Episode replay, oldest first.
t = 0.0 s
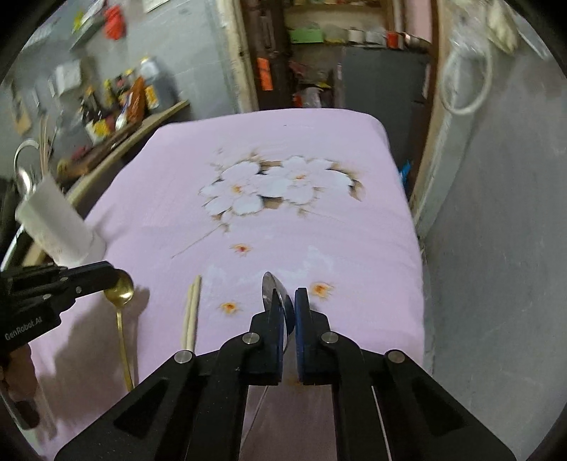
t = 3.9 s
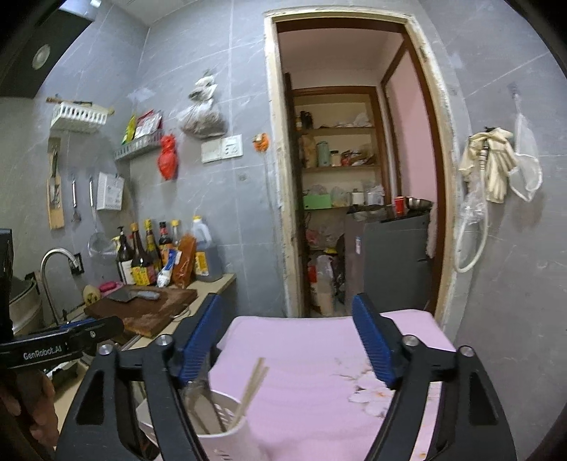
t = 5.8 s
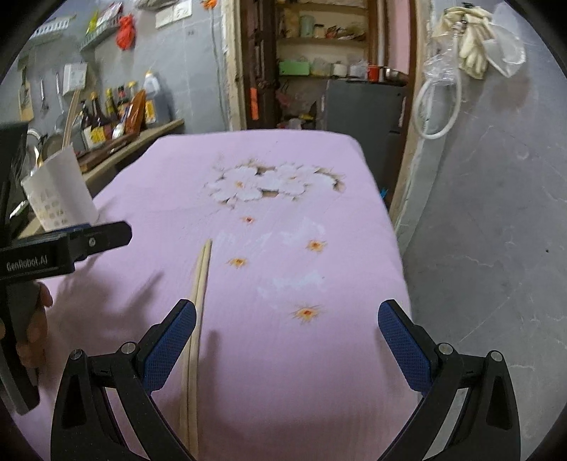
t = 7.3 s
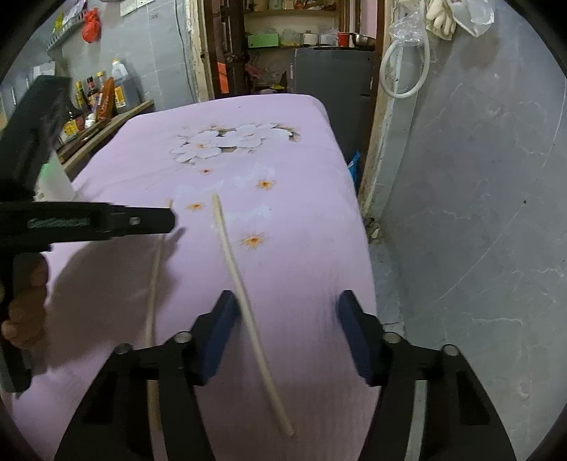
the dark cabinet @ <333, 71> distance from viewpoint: 85 cm
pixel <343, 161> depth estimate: 24 cm
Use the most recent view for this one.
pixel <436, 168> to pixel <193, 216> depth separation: 40 cm
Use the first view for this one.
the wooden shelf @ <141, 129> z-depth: 52 cm
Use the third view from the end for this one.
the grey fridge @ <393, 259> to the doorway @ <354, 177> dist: 115 cm
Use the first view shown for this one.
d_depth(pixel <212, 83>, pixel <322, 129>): 30 cm
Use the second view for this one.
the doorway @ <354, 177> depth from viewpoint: 202 cm
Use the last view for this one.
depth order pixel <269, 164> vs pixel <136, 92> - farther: Pixel <136, 92>
